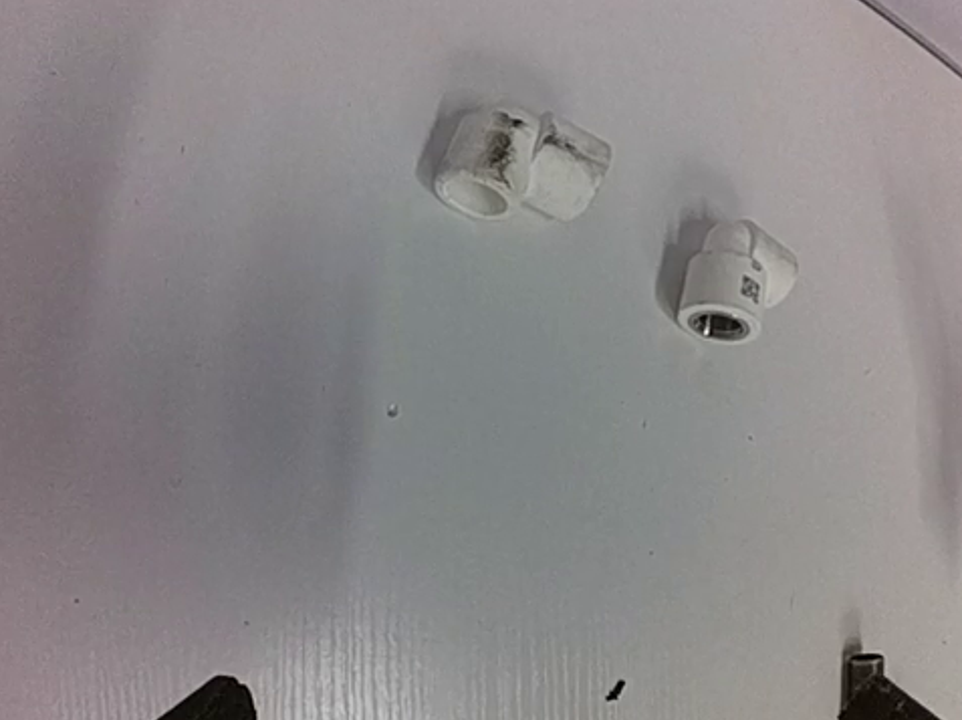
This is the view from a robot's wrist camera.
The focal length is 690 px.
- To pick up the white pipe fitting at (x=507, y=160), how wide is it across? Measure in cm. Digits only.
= 5.7
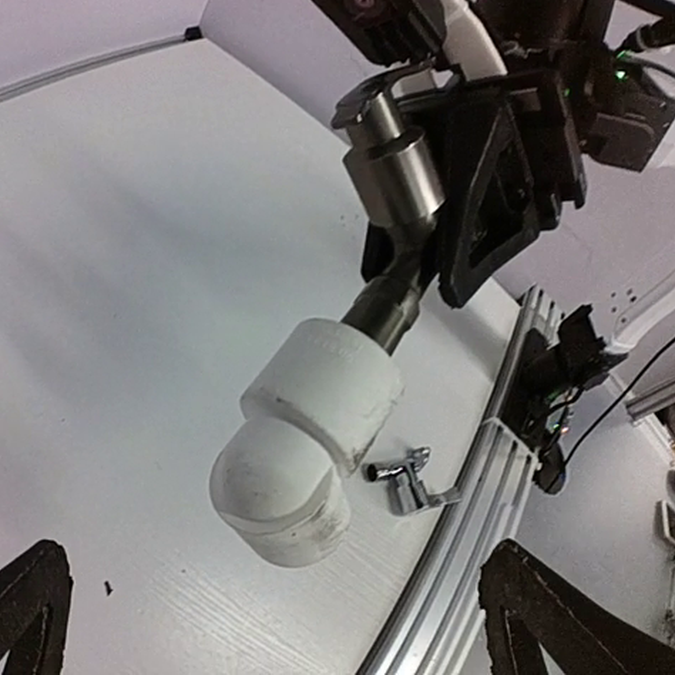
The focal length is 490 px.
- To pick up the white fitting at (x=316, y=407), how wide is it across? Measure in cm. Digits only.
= 3.0
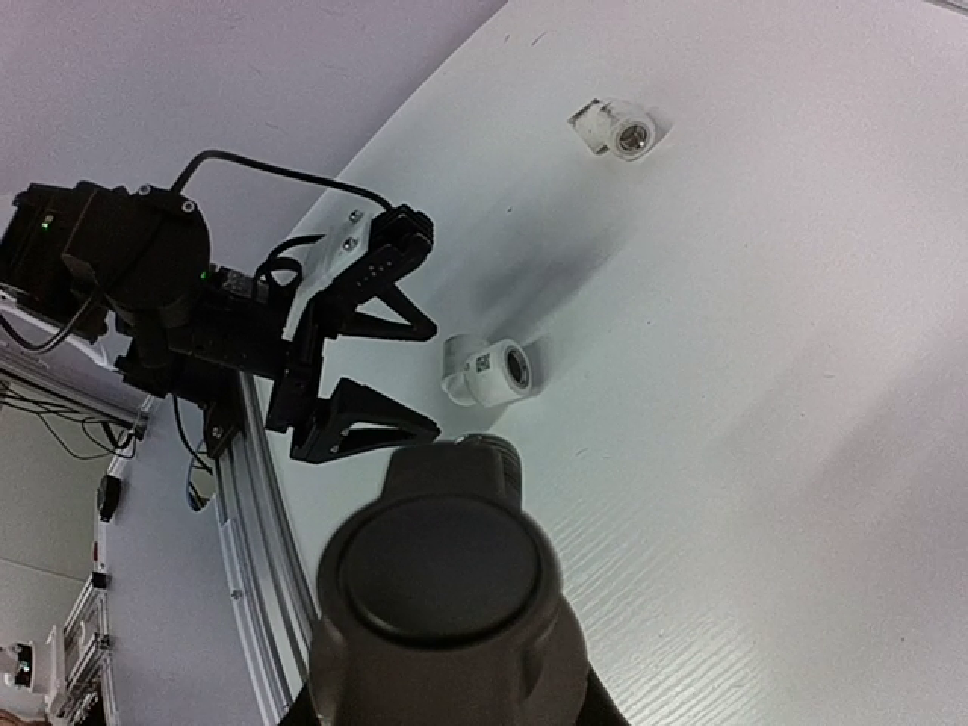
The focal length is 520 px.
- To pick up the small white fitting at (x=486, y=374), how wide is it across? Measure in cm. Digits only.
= 5.6
